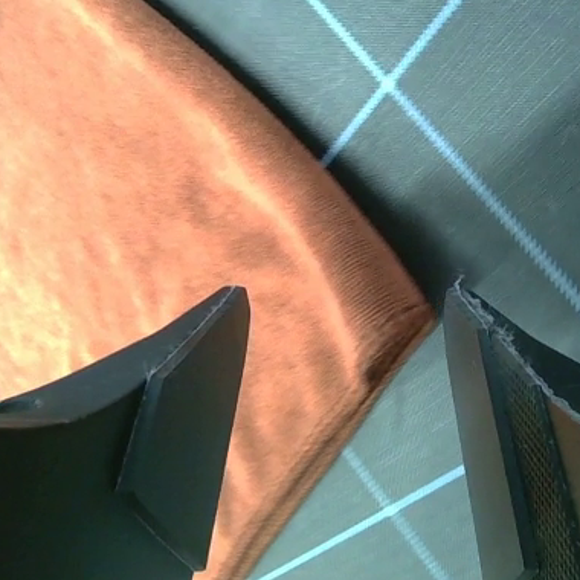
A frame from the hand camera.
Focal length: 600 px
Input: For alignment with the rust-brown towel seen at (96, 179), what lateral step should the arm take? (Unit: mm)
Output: Left: 108mm
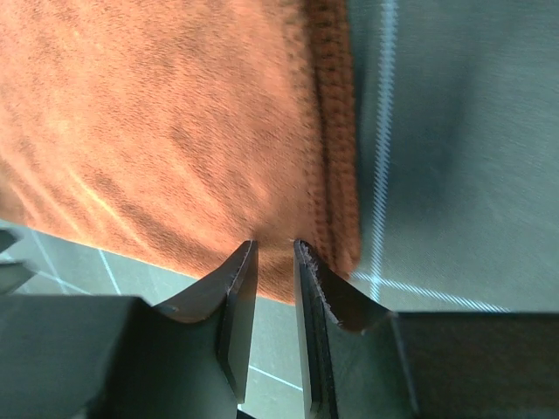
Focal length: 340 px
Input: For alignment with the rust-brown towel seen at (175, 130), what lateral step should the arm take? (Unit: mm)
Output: Left: 42mm
